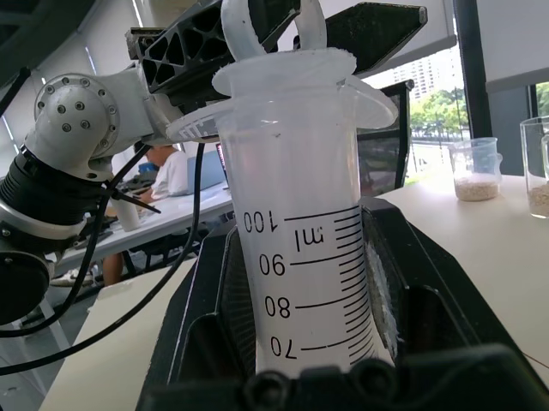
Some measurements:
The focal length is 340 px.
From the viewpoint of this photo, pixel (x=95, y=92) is 7.8 in away.
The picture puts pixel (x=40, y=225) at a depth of 9.0 in.
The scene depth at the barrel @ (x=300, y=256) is 3.0 in.
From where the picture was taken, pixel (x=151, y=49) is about 4.7 in away.
